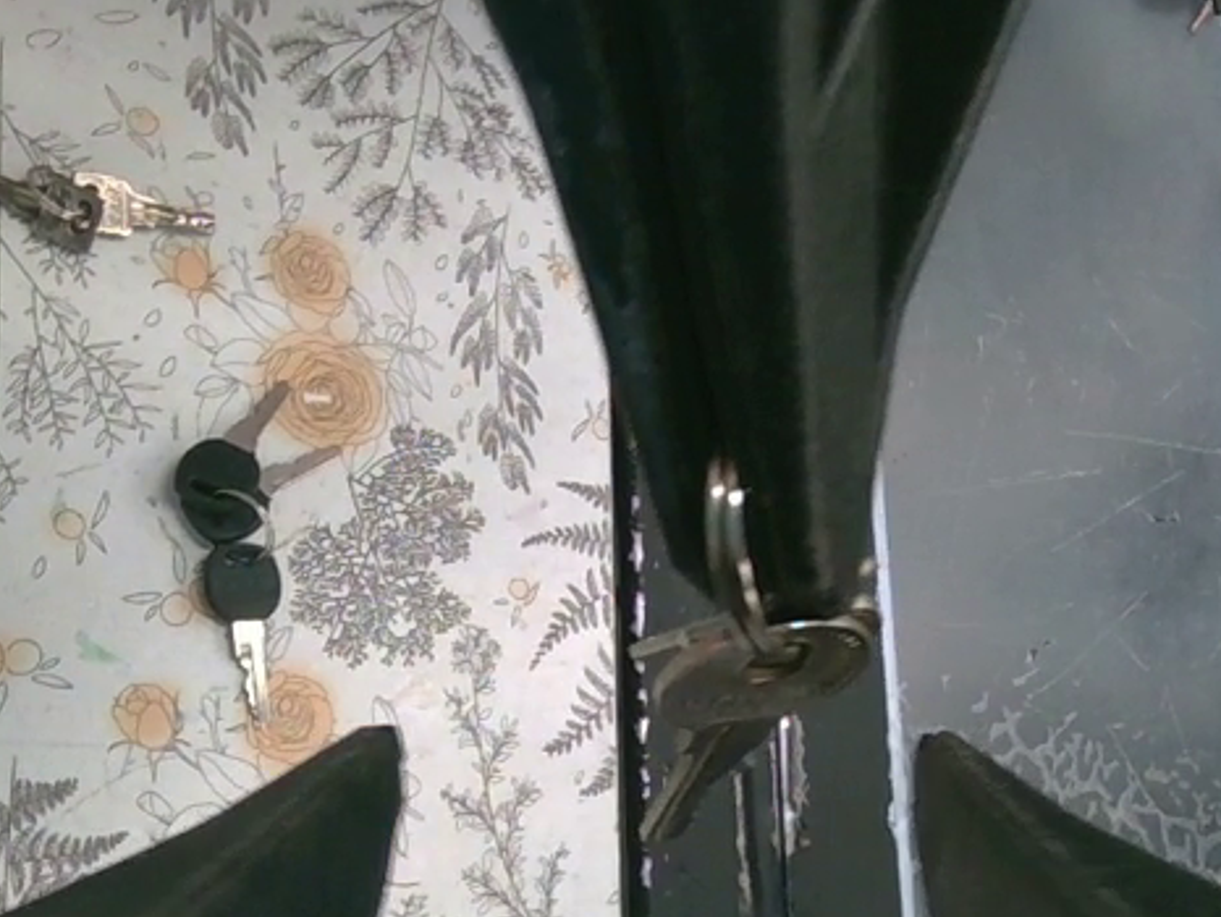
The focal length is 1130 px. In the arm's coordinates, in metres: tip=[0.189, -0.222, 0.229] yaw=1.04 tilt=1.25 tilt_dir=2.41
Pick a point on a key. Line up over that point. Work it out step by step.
Key: pixel (239, 585)
Spot straight below the gripper: (268, 876)
Error right in the image ~ -0.020 m
Error up in the image ~ 0.081 m
Image right, in the arm's axes = (cos(yaw), sin(yaw)) = (cos(1.04), sin(1.04)) = (0.506, 0.862)
Image up, in the arm's axes = (-sin(yaw), cos(yaw)) = (-0.862, 0.506)
Move = error right * image right + error up * image up = -0.020 * (0.506, 0.862) + 0.081 * (-0.862, 0.506) = (-0.080, 0.024) m
New position = tip + move = (0.189, -0.222) + (-0.080, 0.024) = (0.109, -0.198) m
Distance to move = sqrt((-0.080)**2 + 0.024**2) = 0.084 m
Lined up already (within 0.02 m)? 0.084 >= 0.02, so no
